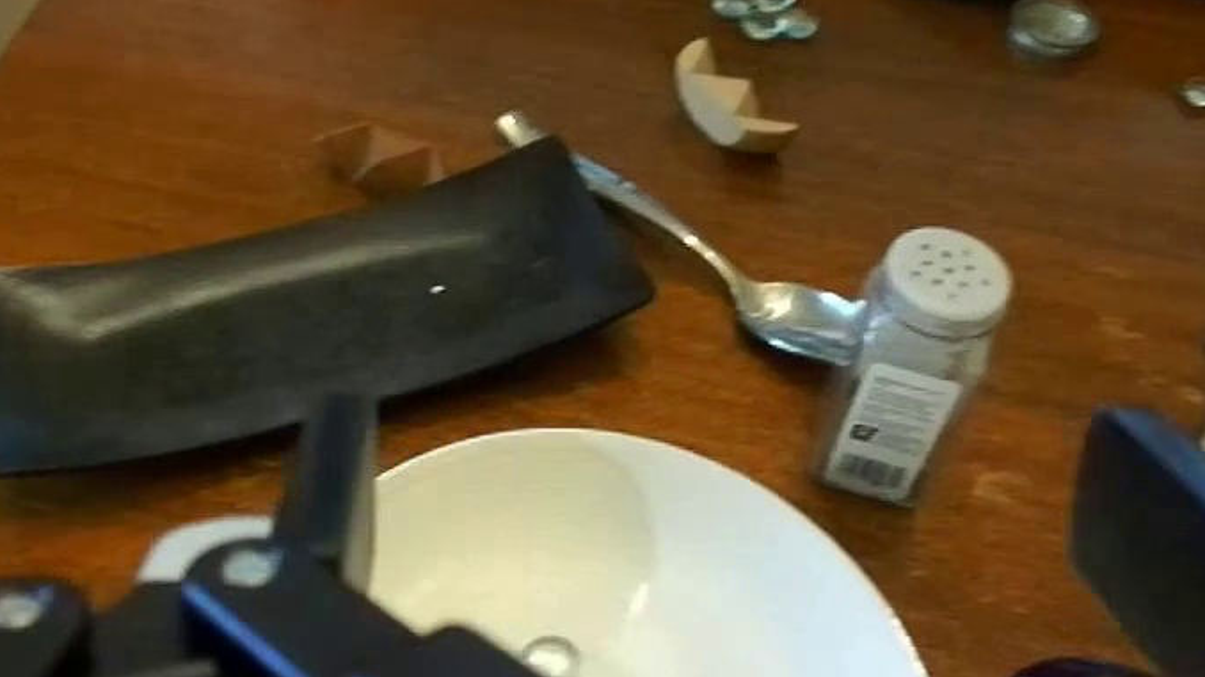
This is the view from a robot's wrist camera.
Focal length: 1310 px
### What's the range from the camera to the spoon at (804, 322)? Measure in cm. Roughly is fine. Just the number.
53

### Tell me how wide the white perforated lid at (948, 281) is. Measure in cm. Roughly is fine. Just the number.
4

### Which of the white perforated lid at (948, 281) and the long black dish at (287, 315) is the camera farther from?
long black dish

